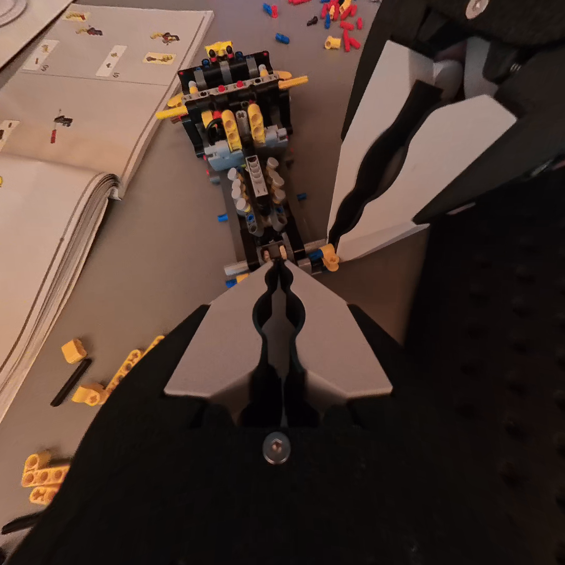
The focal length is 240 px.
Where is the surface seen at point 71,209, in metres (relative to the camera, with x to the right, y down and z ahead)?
(-0.160, -0.055, 0.179)

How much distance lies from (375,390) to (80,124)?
13.09 inches

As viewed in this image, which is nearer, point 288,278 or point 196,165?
point 288,278

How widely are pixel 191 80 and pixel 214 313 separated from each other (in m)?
0.216

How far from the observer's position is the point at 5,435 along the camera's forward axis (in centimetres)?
14.9

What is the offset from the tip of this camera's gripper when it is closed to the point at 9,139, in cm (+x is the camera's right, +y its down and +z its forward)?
(-26.2, -12.3, 7.5)

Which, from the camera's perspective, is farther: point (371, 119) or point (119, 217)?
point (119, 217)

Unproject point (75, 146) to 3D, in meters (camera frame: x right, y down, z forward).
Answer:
(-0.193, -0.126, 0.221)

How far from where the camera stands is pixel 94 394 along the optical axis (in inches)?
5.65

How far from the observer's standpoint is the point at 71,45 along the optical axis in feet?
0.908

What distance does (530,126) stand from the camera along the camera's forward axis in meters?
0.066

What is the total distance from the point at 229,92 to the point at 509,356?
0.248 metres

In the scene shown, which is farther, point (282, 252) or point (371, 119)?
point (282, 252)

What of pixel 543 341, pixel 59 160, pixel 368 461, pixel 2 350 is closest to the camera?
pixel 368 461

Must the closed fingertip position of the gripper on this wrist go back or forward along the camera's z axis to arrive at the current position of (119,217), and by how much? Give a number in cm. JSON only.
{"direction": "forward", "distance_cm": 4.6}

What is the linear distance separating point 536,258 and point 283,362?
0.173 meters

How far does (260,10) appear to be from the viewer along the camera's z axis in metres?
0.286

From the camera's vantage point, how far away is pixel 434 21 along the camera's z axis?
0.264ft

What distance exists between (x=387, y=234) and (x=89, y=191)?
0.214 meters

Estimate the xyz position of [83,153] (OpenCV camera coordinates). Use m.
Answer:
(-0.183, -0.118, 0.218)

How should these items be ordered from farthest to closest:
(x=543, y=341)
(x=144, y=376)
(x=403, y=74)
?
(x=543, y=341) → (x=403, y=74) → (x=144, y=376)

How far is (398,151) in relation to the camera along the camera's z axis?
118mm

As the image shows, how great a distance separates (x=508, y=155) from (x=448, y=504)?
0.091 metres

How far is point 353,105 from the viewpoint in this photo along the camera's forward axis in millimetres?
115

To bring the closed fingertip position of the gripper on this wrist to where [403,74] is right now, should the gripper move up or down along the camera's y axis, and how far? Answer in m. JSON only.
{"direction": "up", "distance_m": 0.067}

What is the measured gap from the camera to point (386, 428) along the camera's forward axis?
0.057m

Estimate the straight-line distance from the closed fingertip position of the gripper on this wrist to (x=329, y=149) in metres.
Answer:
0.128
